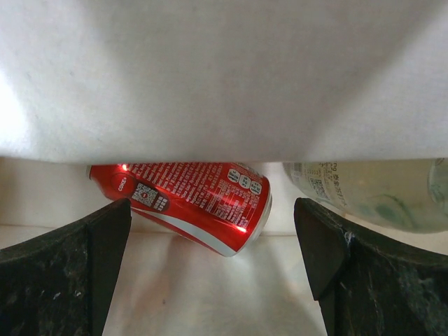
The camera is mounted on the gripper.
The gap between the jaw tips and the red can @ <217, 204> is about 1 in.
